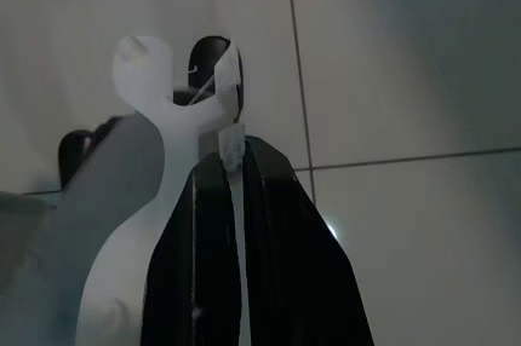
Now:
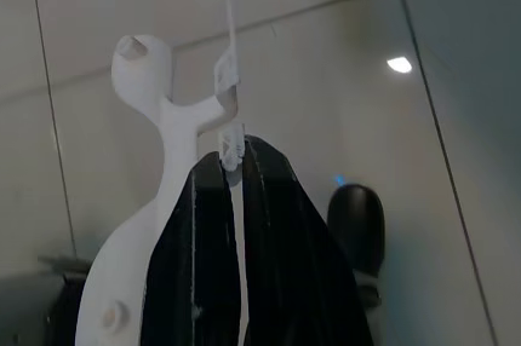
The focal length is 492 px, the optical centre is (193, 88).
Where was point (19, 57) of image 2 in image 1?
out of view
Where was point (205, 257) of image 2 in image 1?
on the gripper
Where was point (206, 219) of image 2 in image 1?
on the gripper
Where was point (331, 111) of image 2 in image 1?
out of view
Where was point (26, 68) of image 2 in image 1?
out of view
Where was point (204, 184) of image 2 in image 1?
on the gripper
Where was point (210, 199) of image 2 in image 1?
on the gripper
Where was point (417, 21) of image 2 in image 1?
out of view
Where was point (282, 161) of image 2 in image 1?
on the gripper
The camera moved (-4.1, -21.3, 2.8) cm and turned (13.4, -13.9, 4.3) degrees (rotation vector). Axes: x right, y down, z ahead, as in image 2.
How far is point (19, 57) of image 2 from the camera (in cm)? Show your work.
In image 1: out of view, so can't triangulate
Estimated depth ≈ 88.7 cm
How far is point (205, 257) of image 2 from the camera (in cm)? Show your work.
In image 1: it moves with the camera, so can't triangulate
Estimated depth ≈ 7.4 cm
